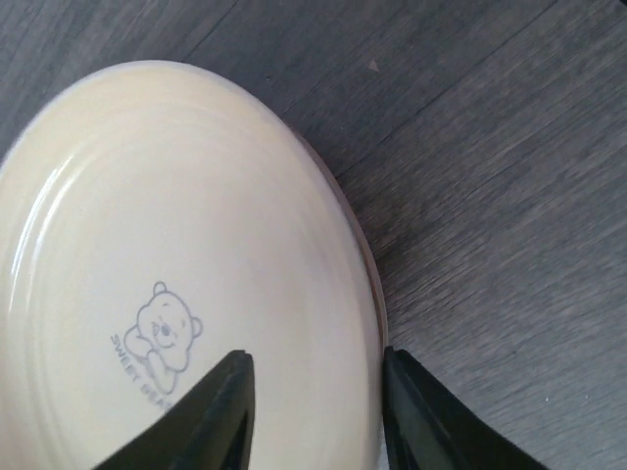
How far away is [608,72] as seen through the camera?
0.123 meters

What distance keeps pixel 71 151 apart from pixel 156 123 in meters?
0.047

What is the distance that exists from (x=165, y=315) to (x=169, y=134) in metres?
0.074

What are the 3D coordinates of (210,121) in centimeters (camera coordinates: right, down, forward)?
(-3.6, -4.0, 13.6)

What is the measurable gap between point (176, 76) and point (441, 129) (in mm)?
98

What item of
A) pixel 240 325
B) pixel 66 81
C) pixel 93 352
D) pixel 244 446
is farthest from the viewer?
pixel 66 81

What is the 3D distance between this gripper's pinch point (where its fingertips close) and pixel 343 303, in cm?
2.7

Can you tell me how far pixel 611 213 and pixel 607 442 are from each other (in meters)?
0.074

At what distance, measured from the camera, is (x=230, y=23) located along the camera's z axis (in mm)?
176

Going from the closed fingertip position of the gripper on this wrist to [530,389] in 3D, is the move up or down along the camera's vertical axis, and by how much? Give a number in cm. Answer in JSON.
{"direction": "down", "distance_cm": 1.9}

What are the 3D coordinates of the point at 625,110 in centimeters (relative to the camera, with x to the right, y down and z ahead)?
(10.1, -4.0, 12.1)

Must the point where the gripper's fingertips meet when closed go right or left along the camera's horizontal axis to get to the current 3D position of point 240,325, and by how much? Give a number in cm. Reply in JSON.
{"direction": "left", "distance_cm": 2.9}

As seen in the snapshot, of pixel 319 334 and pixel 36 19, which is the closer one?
pixel 319 334

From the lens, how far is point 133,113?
14.9cm

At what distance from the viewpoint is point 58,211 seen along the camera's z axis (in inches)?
6.78

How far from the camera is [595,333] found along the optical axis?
0.124 meters

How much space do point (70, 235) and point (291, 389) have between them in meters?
0.123

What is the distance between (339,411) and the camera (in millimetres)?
116

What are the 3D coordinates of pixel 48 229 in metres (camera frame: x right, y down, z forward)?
(-0.121, -0.002, 0.175)

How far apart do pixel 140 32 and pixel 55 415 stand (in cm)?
19.1

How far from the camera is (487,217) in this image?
0.448 feet

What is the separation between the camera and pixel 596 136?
124 millimetres

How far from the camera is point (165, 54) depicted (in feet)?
0.623

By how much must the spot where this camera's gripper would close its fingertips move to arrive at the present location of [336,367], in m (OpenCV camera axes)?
(0.006, 0.007, 0.024)

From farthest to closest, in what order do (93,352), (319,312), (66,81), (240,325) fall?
1. (66,81)
2. (93,352)
3. (240,325)
4. (319,312)

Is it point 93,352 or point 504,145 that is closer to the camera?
point 504,145

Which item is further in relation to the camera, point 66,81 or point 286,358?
point 66,81
